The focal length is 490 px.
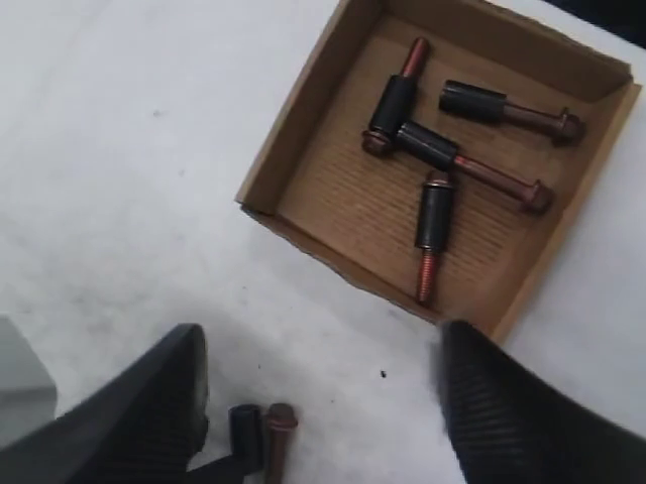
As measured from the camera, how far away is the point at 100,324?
32.0 cm

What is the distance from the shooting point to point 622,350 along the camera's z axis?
27.1cm

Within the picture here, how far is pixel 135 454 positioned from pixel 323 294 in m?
0.225

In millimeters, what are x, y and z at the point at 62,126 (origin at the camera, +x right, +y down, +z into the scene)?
(-180, -64, 341)

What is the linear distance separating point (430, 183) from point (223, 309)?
14.7 cm

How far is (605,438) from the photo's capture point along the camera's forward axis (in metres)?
0.071

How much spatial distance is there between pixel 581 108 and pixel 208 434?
0.948 feet

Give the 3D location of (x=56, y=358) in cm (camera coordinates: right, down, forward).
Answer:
(-17.4, 8.9, 32.2)

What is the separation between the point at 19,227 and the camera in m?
0.338

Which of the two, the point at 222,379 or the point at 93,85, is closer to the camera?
the point at 222,379

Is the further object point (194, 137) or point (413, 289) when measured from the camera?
point (194, 137)

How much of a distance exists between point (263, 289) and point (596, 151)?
19.7 cm

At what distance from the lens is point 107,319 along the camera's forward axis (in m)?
0.320

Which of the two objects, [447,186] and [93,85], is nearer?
[447,186]

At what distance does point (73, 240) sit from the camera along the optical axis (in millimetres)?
330

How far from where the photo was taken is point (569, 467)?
0.209 ft

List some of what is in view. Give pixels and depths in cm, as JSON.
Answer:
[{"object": "loose sleeve", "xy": [244, 435], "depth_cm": 28.2}, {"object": "cardboard box", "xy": [294, 112], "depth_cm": 27.8}]

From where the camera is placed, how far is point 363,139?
29.7 centimetres
